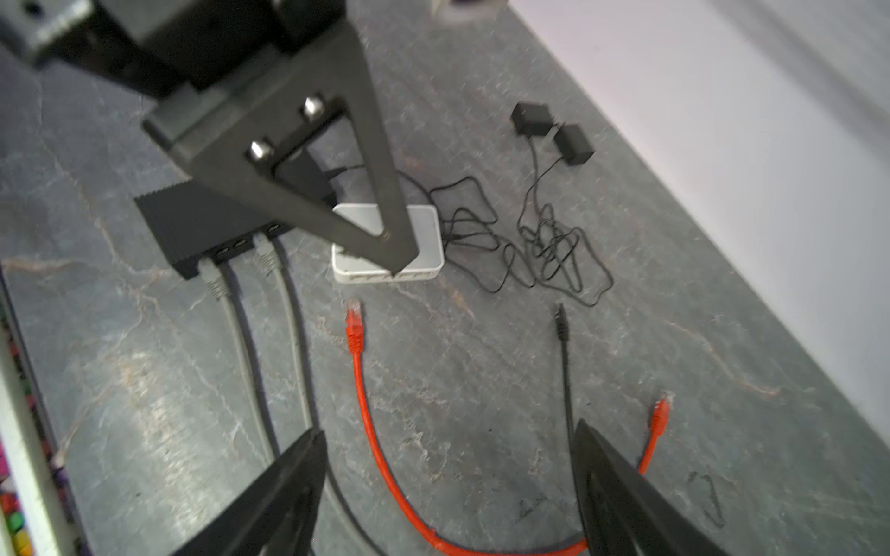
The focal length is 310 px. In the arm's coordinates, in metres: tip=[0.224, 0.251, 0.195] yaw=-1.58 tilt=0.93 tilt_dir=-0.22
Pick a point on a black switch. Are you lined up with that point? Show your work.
Black switch: pixel (177, 217)
Spot straight below the gripper: (386, 432)
Gap right in the picture ~ -0.180 m
Gap up in the picture ~ 0.149 m
Picture right, in the arm's axes = (cos(yaw), sin(yaw)) = (cos(-1.58), sin(-1.58)) = (-0.009, -1.000)
Picture up, in the arm's axes = (-sin(yaw), cos(yaw)) = (1.000, -0.009)
Move = gap right * picture right + gap up * picture up = -0.180 * (-0.009, -1.000) + 0.149 * (1.000, -0.009) = (0.151, 0.179) m
Goal = tip + move = (0.224, 0.251) + (0.151, 0.179) = (0.375, 0.430) m
Length of the move = sqrt(0.151**2 + 0.179**2) = 0.234 m
Lined up (within 0.02 m)? 0.234 >= 0.02, so no
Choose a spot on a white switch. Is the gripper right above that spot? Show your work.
White switch: pixel (423, 226)
Spot straight below the gripper: (386, 432)
Gap right in the picture ~ 0.021 m
Gap up in the picture ~ 0.176 m
Picture right, in the arm's axes = (cos(yaw), sin(yaw)) = (cos(-1.58), sin(-1.58)) = (-0.009, -1.000)
Picture up, in the arm's axes = (-sin(yaw), cos(yaw)) = (1.000, -0.009)
Move = gap right * picture right + gap up * picture up = 0.021 * (-0.009, -1.000) + 0.176 * (1.000, -0.009) = (0.176, -0.023) m
Goal = tip + move = (0.224, 0.251) + (0.176, -0.023) = (0.400, 0.228) m
Length of the move = sqrt(0.176**2 + (-0.023)**2) = 0.177 m
Lined up (within 0.02 m)? 0.177 >= 0.02, so no
